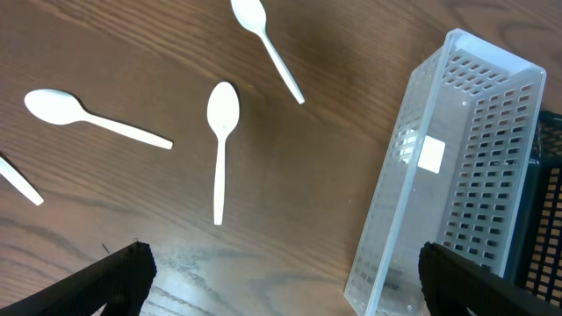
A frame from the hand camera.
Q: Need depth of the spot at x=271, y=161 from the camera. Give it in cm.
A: Somewhere near 35.4 centimeters.
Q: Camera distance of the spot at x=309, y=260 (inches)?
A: 13.7 inches.
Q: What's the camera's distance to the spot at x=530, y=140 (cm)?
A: I'd estimate 30.7 centimeters.
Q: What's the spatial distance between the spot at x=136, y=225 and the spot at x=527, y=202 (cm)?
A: Around 50.9 centimeters.
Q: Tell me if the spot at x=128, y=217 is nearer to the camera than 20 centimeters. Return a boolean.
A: false
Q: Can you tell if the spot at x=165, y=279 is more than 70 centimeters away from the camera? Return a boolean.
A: false
